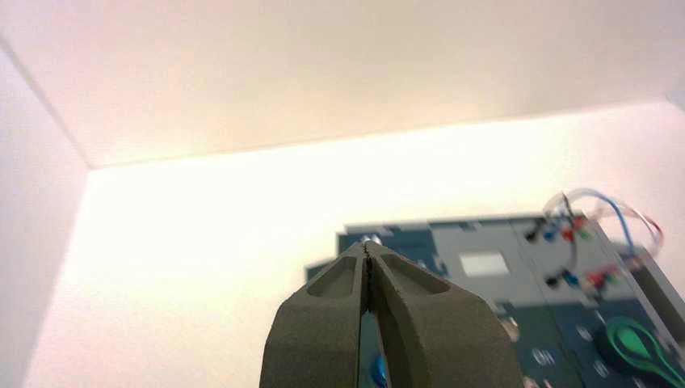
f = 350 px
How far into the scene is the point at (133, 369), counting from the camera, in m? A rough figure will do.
0.39 m
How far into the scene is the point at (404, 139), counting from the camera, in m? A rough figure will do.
0.61 m
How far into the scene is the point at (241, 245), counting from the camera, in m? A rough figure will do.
0.48 m
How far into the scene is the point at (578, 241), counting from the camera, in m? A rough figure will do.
0.40 m
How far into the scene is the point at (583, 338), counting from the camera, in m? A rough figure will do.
0.34 m
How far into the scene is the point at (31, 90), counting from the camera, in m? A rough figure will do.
0.45 m
